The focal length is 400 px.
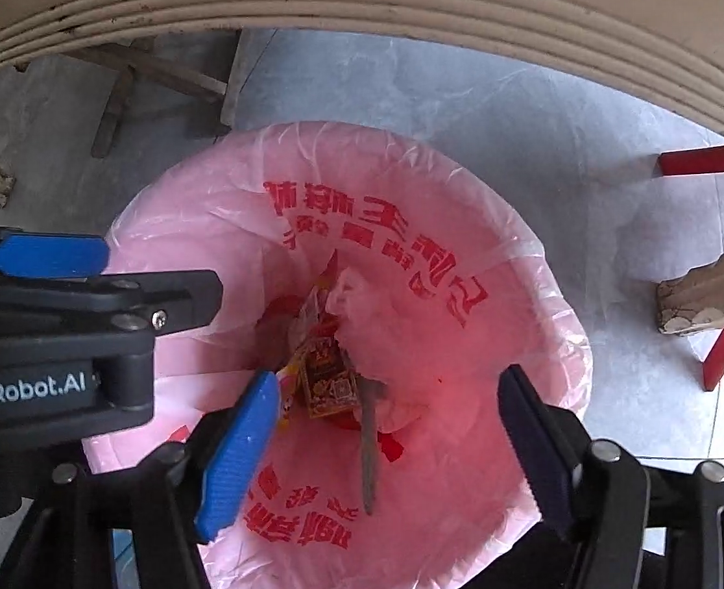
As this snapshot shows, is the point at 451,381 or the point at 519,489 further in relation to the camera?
the point at 451,381

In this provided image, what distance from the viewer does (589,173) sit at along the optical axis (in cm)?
47.1

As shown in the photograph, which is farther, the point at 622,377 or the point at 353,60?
the point at 353,60

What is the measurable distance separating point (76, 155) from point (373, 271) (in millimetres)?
600

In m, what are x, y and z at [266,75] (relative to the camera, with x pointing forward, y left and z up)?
(0.535, 0.153, 0.333)

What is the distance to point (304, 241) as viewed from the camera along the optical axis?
288mm

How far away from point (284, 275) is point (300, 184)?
117 millimetres

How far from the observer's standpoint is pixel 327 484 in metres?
0.283

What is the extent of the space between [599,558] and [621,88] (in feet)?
0.470

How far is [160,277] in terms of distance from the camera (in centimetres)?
10.5

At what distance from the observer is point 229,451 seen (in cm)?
8.6

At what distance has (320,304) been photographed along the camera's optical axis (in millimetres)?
331

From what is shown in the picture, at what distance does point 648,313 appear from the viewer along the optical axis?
42.7cm

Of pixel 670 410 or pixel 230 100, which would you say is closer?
pixel 670 410

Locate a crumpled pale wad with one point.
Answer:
(366, 310)

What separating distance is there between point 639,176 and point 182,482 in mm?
632

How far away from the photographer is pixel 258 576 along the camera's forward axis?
0.168 m

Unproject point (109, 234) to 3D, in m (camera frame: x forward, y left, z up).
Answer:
(0.189, 0.141, 0.031)
